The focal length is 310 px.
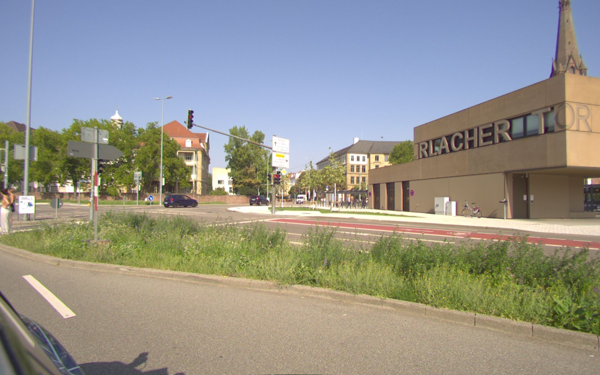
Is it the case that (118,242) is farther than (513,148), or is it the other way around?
(513,148)

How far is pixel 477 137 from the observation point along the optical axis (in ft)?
69.8

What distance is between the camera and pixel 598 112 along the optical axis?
1622 centimetres

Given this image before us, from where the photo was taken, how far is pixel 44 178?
70.0m

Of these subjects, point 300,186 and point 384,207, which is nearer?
point 384,207

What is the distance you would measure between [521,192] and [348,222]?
37.9 ft

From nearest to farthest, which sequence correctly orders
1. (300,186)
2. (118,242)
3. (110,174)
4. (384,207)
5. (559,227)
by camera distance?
(118,242) < (559,227) < (384,207) < (300,186) < (110,174)

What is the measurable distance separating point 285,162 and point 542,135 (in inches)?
656

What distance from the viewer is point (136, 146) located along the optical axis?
239 feet

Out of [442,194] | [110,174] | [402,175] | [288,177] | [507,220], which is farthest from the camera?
[110,174]

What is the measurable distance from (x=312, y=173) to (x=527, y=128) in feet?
70.2

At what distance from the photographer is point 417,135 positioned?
27.6 metres

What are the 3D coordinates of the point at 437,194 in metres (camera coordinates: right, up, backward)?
(11.42, -0.62, -25.00)

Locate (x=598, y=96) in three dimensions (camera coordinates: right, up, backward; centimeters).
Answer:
(1575, 456, -1622)

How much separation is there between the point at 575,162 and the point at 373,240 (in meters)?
12.9

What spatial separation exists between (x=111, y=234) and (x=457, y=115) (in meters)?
23.2

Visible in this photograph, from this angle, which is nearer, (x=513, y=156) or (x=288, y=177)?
(x=513, y=156)

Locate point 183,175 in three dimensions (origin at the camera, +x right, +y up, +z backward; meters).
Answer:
(-27.48, 2.61, -76.45)

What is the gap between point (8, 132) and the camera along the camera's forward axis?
74756 mm

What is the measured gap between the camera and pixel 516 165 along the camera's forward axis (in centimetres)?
1836

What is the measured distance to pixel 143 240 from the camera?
880 cm

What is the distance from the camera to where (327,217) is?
21.1 m

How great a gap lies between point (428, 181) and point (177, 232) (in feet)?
74.3
